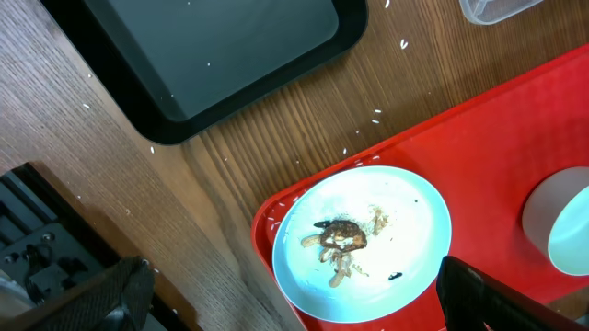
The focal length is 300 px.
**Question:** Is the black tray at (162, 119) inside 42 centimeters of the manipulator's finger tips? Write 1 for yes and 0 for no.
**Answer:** 1

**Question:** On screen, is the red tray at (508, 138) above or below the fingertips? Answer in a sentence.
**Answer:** The red tray at (508, 138) appears above the fingertips in the photo.

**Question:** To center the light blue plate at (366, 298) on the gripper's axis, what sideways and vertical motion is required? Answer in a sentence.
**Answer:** Shift it 8.1 centimeters to the right and 21.1 centimeters down.

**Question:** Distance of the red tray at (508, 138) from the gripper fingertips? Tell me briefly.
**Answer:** About 30.6 centimeters from the red tray at (508, 138).

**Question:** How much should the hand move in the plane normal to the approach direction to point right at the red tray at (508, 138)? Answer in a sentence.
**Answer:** To line the gripper up with the red tray at (508, 138) in its own frame, it should move 21.7 centimeters to the right and 3.5 centimeters down.

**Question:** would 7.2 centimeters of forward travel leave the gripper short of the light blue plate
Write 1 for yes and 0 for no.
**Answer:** 1

